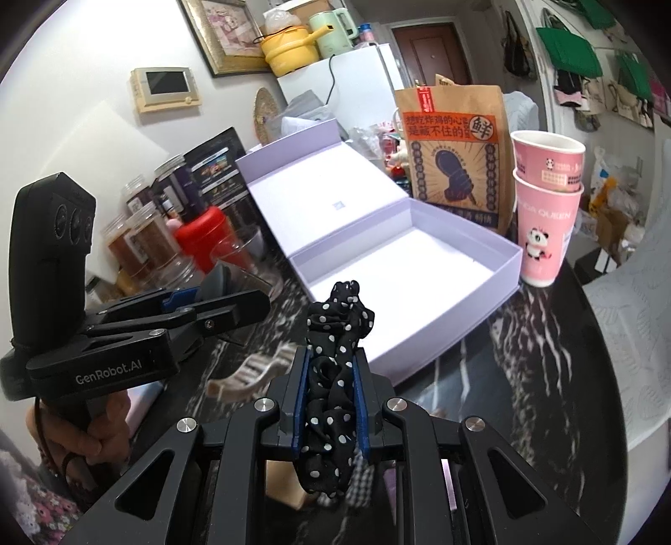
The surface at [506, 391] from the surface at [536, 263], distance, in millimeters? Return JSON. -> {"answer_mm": 151}
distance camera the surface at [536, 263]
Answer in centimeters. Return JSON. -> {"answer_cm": 22.8}
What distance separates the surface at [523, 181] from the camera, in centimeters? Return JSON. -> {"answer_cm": 18.9}
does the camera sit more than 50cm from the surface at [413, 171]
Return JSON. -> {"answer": false}
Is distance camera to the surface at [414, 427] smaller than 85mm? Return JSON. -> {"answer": true}
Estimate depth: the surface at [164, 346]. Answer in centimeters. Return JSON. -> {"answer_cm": 8.2}
